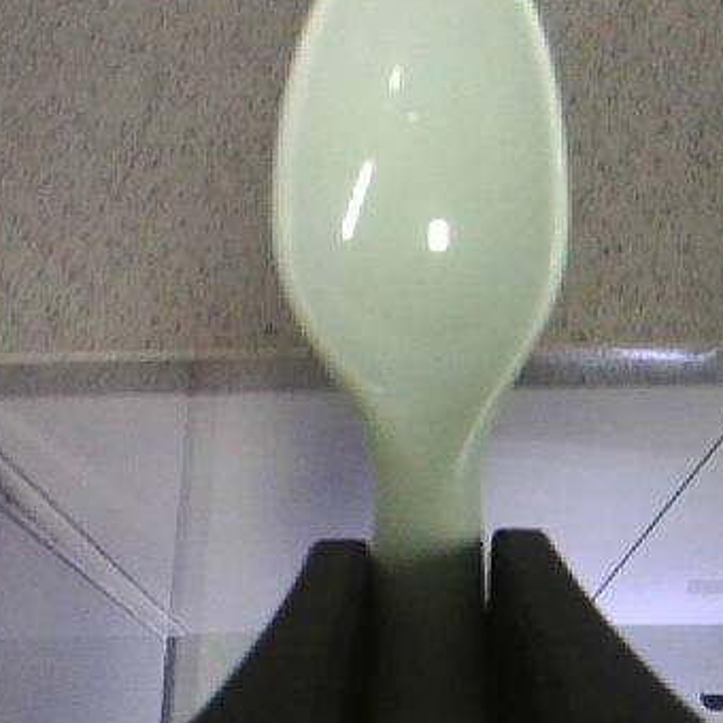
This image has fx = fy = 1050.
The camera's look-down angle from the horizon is 65 degrees.
